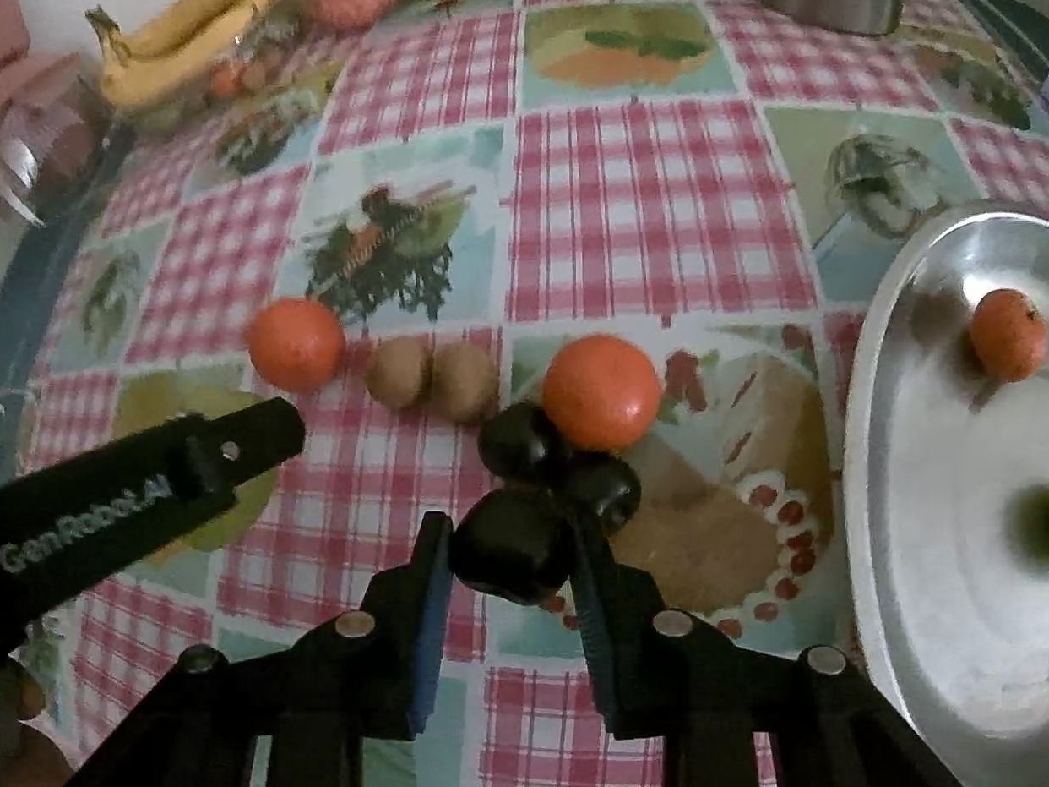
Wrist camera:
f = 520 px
Determine the physical width of the orange at x=603, y=390.
[A] 0.054 metres
[B] 0.035 metres
-> B
How far is the orange at x=603, y=390 from me, looking through this camera?
[A] 0.148 metres
[B] 0.302 metres
-> A
